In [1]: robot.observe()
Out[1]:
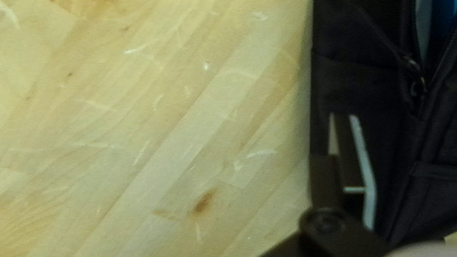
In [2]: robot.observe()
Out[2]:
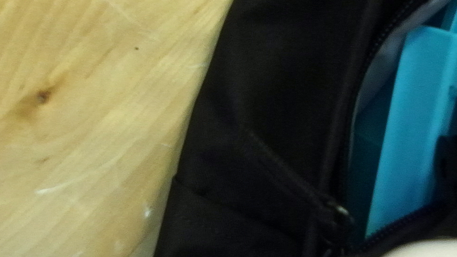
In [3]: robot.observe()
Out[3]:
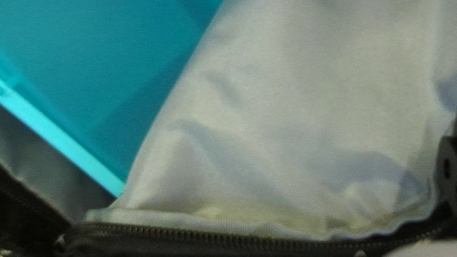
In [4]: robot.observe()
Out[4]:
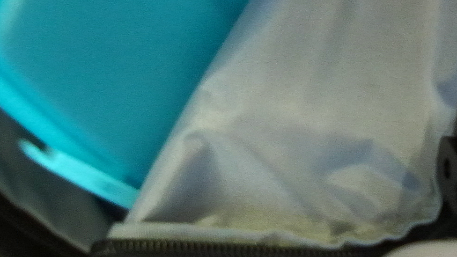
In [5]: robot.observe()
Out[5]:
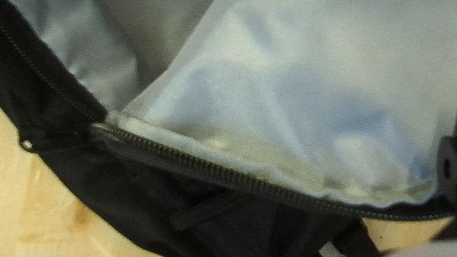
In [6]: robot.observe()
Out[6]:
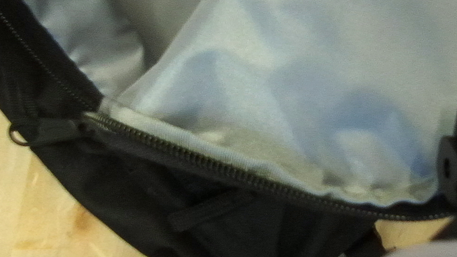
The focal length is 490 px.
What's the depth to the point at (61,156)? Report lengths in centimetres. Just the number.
27.3
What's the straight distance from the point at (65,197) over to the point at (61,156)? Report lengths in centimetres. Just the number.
3.0
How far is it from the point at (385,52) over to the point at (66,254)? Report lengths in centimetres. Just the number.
22.5
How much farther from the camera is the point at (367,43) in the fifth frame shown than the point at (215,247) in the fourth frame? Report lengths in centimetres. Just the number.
2.3
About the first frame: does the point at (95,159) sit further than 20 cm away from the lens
Yes.
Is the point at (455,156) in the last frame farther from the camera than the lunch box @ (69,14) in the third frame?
No.
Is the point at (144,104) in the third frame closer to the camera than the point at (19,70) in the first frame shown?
Yes.
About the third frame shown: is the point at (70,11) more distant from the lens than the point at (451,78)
Yes.
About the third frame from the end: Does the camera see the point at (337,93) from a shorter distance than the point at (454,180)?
No.
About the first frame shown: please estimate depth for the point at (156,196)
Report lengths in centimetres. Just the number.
34.7
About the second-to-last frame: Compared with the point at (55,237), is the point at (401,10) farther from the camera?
No.
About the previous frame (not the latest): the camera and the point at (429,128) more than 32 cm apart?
No.
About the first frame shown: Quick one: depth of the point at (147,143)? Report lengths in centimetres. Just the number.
31.9
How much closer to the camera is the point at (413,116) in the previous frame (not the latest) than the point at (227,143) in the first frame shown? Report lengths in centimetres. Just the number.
18.3
